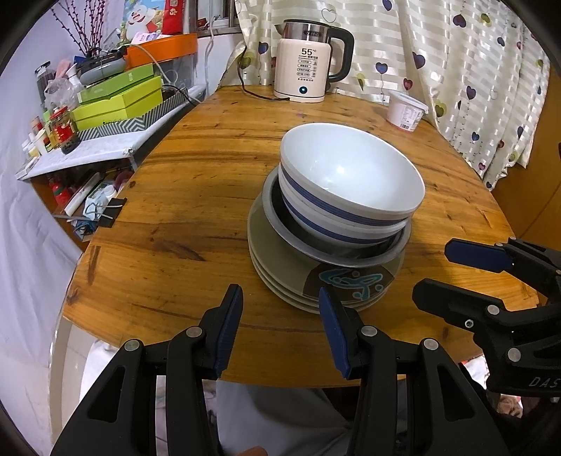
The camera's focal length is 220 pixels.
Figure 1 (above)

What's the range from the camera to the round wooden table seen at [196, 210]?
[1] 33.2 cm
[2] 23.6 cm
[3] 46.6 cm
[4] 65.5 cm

2

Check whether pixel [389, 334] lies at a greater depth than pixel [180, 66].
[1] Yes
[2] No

2

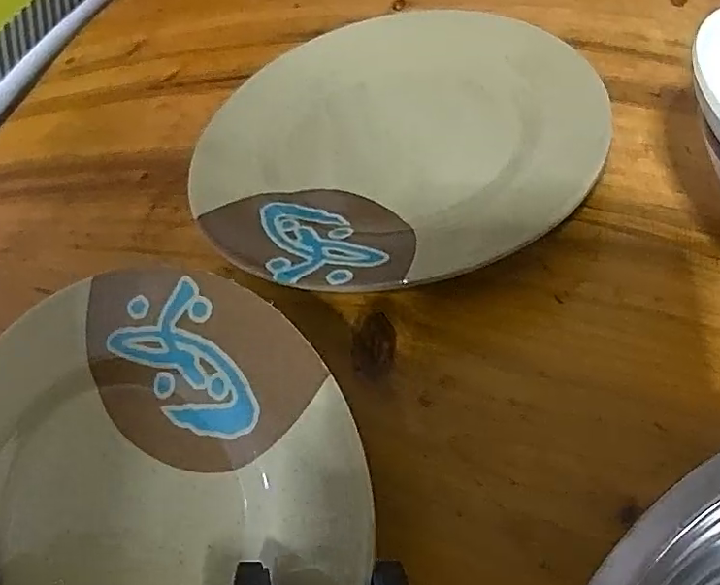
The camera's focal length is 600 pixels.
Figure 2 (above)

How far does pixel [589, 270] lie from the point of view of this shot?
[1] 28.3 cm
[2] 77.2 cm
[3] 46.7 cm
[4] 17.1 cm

4

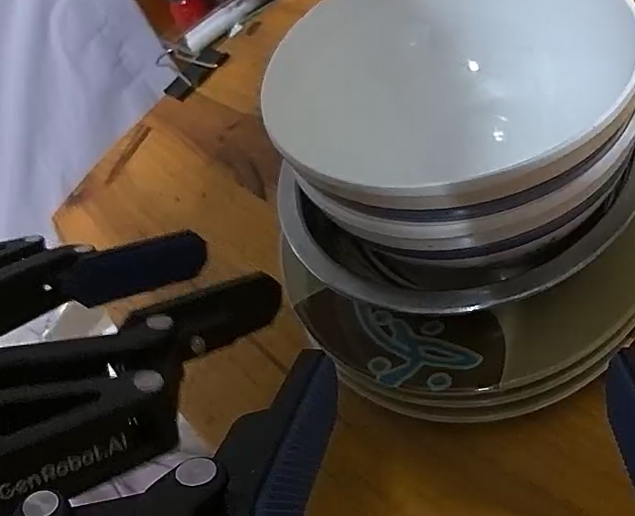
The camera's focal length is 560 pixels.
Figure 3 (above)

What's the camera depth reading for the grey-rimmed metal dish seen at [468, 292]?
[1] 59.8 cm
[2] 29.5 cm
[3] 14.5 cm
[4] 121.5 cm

3

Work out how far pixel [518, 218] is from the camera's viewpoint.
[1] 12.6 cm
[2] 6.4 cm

1

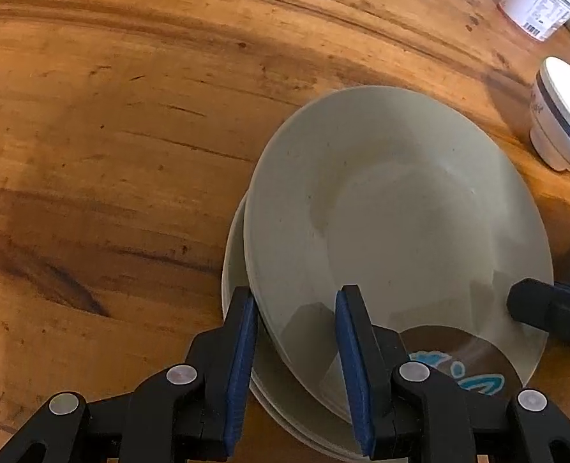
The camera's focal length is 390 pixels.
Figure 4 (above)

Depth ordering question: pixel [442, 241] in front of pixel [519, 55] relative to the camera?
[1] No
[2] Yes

2

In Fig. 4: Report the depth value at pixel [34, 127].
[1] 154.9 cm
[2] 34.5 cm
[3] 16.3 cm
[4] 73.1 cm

3

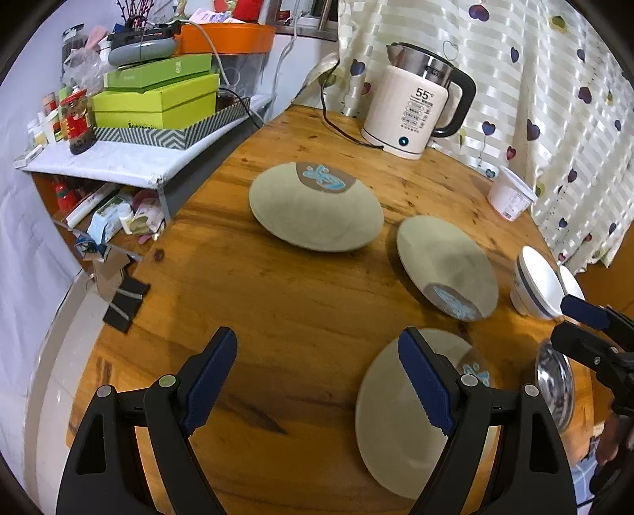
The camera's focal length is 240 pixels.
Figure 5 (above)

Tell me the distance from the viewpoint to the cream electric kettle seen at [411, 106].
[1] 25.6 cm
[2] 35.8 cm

2

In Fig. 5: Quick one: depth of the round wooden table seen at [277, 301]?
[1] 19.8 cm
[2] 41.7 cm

1

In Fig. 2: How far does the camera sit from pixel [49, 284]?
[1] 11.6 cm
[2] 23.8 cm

2

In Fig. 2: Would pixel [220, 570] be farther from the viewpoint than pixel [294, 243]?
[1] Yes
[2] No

2

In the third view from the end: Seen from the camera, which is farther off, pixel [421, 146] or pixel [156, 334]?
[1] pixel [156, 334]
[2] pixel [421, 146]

2

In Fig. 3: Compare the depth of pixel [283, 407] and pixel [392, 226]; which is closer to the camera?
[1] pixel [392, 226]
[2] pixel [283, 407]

2

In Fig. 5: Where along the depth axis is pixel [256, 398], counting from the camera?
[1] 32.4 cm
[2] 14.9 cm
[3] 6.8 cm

2

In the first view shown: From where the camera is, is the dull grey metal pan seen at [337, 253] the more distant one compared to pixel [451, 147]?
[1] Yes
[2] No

2

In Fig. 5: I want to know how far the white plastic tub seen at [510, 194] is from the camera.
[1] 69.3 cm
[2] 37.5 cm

2

